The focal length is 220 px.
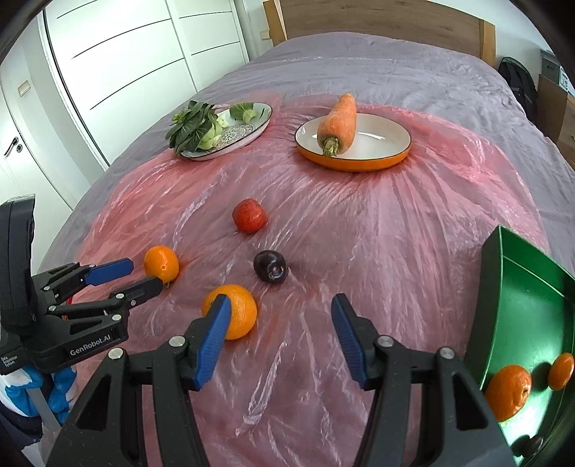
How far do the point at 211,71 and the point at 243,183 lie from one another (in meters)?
1.361

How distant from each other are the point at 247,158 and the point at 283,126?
0.365ft

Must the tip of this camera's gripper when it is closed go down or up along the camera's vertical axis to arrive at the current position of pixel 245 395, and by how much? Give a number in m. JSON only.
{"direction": "down", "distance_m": 0.075}

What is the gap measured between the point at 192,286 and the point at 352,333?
0.162 metres

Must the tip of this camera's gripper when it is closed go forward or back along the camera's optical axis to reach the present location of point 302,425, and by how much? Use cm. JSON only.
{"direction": "back", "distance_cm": 2.0}

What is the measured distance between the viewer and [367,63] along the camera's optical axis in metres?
0.588

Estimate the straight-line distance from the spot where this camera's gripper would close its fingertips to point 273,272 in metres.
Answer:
0.051

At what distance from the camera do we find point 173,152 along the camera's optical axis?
37.5 centimetres

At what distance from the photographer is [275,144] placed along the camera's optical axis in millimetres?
321

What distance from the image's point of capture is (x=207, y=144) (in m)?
0.356

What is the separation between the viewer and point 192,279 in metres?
0.203

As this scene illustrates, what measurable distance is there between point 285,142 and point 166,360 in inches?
13.02

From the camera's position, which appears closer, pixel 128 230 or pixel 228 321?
pixel 228 321

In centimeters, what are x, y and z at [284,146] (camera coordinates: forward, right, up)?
(31.6, 0.6, 14.5)

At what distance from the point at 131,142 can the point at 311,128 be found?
960 mm

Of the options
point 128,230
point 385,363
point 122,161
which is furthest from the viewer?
point 122,161

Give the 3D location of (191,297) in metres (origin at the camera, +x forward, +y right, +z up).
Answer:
(0.191, -0.084, -0.053)

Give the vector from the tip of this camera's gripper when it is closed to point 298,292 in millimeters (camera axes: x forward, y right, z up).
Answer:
(42, 13, -4)

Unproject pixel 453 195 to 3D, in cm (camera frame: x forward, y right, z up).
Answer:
(18.4, 18.9, 4.9)

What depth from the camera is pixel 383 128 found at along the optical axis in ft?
0.932

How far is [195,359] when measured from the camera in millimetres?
69

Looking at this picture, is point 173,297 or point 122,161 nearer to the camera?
point 173,297

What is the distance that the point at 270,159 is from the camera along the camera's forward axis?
294mm

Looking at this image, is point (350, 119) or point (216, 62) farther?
point (216, 62)

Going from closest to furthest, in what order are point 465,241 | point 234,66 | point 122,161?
point 465,241 → point 122,161 → point 234,66

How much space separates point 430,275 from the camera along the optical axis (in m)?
0.148

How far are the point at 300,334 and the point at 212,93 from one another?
0.764 m
